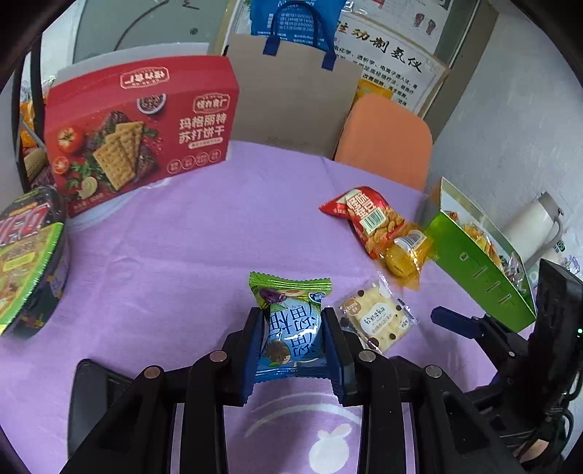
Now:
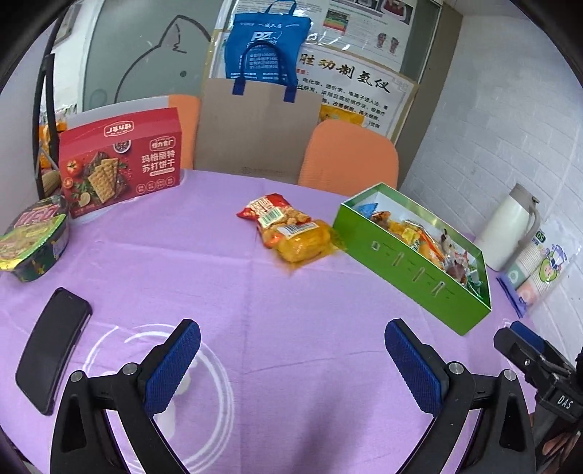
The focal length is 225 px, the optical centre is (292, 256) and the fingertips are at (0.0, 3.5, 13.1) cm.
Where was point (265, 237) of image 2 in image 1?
[370, 245]
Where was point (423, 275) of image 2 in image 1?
[496, 287]
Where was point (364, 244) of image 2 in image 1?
[454, 255]
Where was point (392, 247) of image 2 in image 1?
[478, 260]
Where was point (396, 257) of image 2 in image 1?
[479, 270]
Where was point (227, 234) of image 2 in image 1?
[320, 239]
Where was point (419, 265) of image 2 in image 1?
[495, 279]
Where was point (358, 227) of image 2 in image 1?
[452, 237]
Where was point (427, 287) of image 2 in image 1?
[496, 297]
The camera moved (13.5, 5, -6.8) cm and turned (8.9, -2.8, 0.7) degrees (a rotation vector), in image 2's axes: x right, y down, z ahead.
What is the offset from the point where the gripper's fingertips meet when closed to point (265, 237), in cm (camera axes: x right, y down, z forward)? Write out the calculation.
In image 1: (370, 245)
Lens distortion: small
Without the rotation = (370, 245) rotated by (-8.9, 2.8, -0.7) degrees = (383, 279)
Shift in x = 383 − 265 = 118 px
Pixels from centre = 383 − 292 = 91 px
Depth = (focal length × move right − pixels from centre × move ahead) ÷ shift = (225 × 13.5 − 91 × (-6.8)) ÷ 118 = (3037.5 − (-618.8)) ÷ 118 = 3656.3 ÷ 118 = 31.0 cm
Right of the camera = (x − centre x) × depth ÷ focal length = (265 − 292) × 31.0 ÷ 225 = -3.7 cm
Down from the camera = (y − centre y) × depth ÷ focal length = (237 − 256) × 31.0 ÷ 225 = -2.6 cm
Offset = (right, down, depth) − fingertips = (-3.7, -2.6, 31.0) − (0.0, 3.5, 13.1) = (-3.7, -6.1, 17.9) cm
Between the fingers? no
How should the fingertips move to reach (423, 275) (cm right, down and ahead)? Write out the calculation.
In image 1: (496, 287)
Lens distortion: too large to triangulate
Estimated depth ≈ 26.9 cm
Right of the camera ≈ 17.8 cm
Down from the camera ≈ 2.6 cm
Offset = (right, down, depth) − fingertips = (17.8, 2.6, 26.9) − (0.0, 3.5, 13.1) = (17.8, -0.9, 13.8) cm
Between the fingers? no
